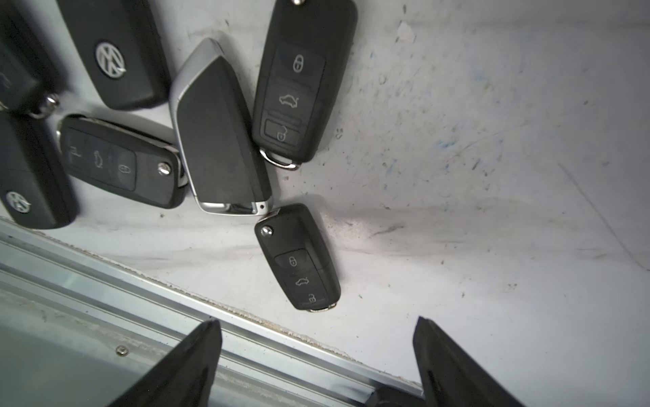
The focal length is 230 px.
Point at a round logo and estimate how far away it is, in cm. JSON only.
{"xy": [109, 58], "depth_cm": 9.8}
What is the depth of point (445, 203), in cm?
12.4
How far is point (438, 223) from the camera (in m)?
0.128
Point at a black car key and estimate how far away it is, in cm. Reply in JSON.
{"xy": [312, 27], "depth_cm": 8.7}
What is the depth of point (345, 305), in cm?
15.4
